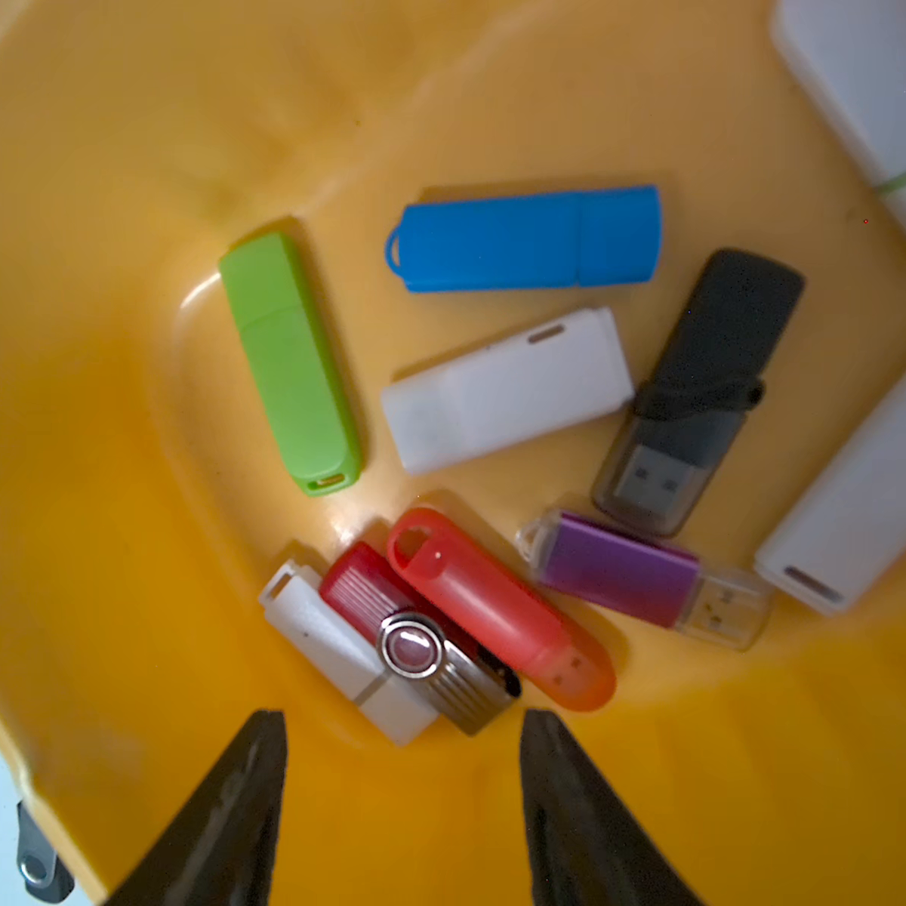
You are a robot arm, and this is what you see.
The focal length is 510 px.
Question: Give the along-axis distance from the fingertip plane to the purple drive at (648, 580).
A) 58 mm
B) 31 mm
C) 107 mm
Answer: B)

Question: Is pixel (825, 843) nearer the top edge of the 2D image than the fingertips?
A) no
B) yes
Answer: A)

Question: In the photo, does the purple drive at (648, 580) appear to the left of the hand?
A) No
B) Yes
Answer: A)

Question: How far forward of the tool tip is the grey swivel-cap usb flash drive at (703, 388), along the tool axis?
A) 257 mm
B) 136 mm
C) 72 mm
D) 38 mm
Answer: D)

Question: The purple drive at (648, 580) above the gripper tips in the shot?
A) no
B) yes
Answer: B)

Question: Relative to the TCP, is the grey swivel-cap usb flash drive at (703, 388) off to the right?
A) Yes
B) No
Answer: A)

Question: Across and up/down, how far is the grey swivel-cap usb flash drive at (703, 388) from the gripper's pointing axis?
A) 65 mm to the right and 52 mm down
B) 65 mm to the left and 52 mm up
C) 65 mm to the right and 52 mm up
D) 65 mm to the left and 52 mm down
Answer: C)

